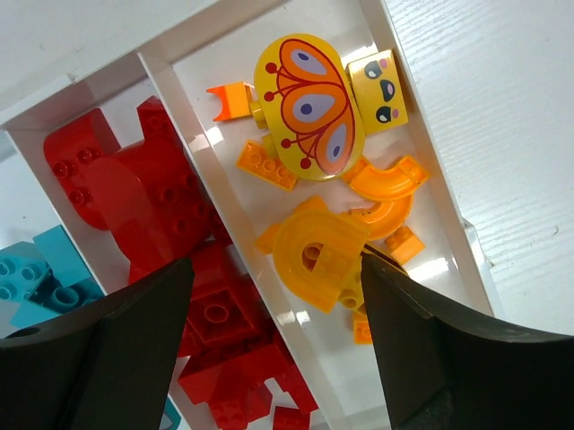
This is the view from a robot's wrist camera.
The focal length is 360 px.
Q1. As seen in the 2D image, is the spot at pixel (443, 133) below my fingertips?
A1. No

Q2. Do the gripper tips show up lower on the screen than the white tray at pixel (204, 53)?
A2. Yes

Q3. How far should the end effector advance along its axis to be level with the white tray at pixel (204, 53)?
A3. 10.0 cm

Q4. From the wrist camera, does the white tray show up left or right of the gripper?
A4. Left

